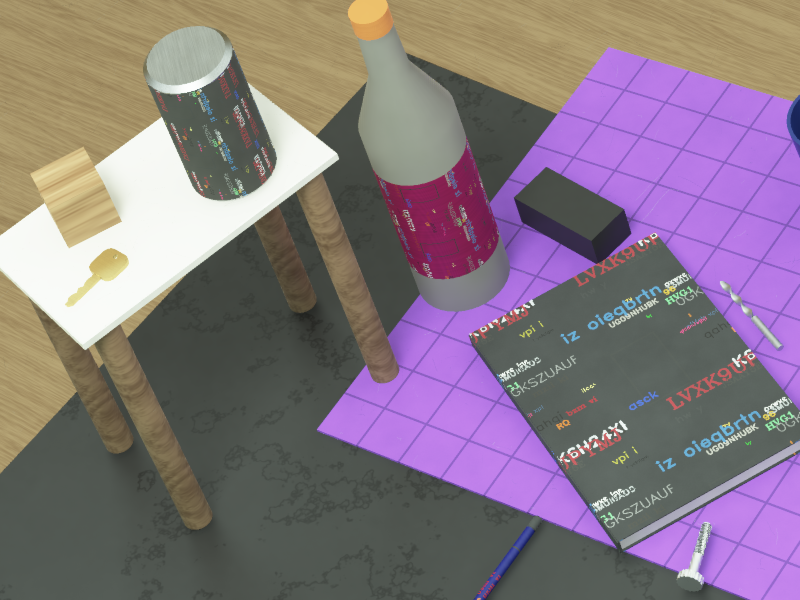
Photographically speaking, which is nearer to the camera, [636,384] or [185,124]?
[185,124]

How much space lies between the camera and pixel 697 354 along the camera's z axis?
8.021ft

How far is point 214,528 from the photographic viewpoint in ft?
8.119

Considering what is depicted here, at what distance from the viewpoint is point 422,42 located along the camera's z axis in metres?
3.789

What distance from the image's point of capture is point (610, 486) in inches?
93.84

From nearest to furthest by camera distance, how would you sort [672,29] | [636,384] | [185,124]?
[185,124]
[636,384]
[672,29]

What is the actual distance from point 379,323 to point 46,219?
277 mm

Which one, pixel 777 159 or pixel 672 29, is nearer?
pixel 777 159

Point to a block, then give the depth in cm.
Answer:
(76,197), 232.7 cm

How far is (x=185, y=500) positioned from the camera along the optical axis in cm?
244.8

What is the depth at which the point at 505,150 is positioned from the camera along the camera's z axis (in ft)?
8.726

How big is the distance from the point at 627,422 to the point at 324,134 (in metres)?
0.450

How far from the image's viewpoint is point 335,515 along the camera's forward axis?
2.453 m

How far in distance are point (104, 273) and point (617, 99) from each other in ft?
1.764

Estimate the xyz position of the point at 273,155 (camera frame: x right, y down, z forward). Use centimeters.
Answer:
(-9.2, -10.5, 234.7)

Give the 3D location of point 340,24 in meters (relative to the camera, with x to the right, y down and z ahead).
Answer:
(-0.071, -0.328, 3.845)

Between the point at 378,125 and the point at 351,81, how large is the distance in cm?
136.8

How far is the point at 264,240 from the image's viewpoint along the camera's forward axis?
253.4cm
